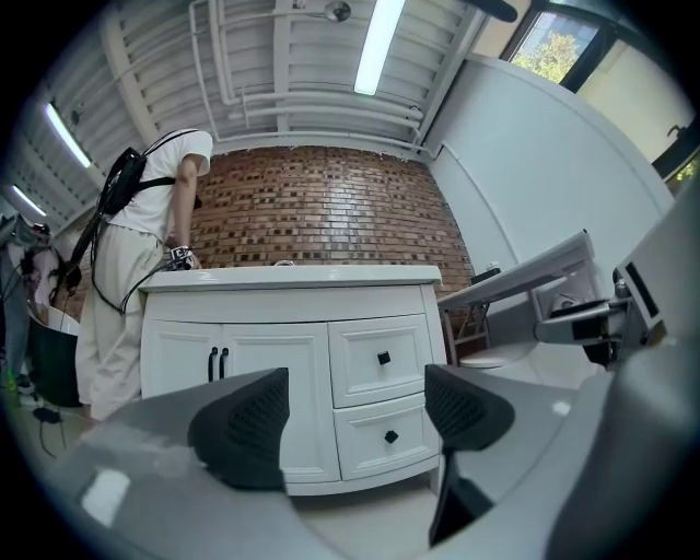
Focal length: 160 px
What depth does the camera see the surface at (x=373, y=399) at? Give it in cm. 35.6 cm
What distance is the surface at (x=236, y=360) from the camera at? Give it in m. 0.337 m
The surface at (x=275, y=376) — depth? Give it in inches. 3.0 in
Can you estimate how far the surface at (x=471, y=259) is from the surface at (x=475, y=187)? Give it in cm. 57.8 cm
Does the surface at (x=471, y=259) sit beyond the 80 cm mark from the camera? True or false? true
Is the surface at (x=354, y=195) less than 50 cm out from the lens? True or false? false
